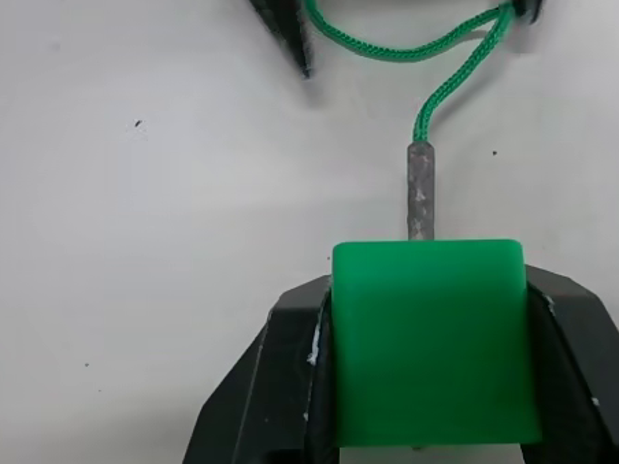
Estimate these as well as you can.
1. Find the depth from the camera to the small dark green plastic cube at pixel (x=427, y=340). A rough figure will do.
8 cm.
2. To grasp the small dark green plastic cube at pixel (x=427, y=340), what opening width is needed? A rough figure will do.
3 cm.
